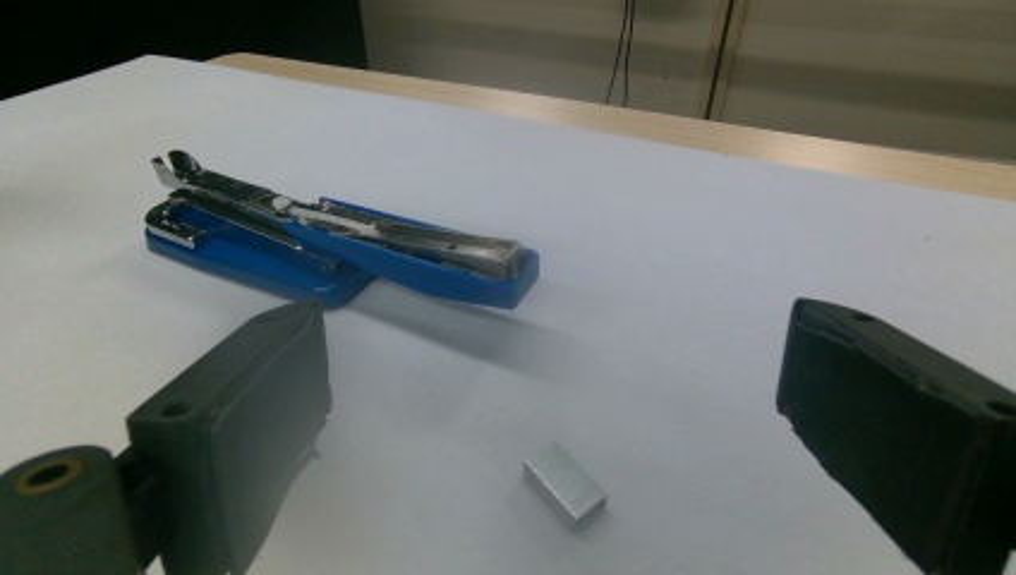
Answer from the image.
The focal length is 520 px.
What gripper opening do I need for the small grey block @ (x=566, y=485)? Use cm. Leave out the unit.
1.3

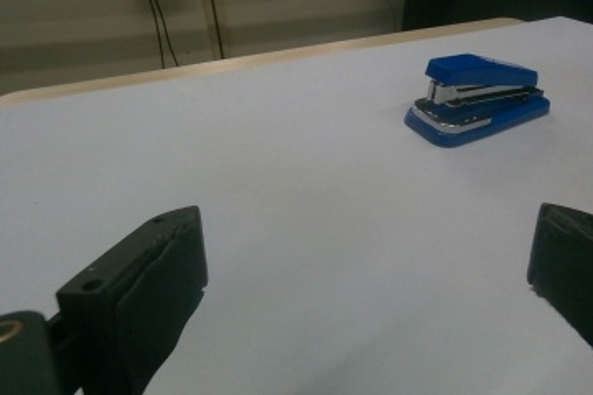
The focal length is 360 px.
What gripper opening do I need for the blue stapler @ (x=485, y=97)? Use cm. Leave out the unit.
6.7

